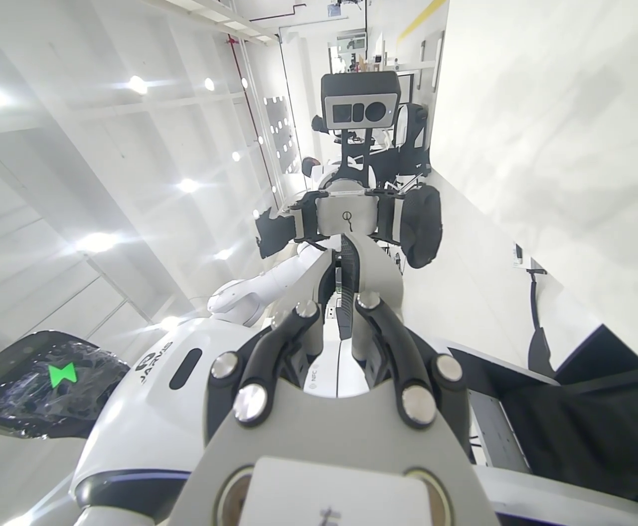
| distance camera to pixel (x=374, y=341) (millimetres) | 81 |
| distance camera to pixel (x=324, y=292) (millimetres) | 102 |
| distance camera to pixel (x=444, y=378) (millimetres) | 65 |
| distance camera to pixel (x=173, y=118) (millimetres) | 4416 |
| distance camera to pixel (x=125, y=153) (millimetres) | 3765 |
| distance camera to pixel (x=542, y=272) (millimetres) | 1044 |
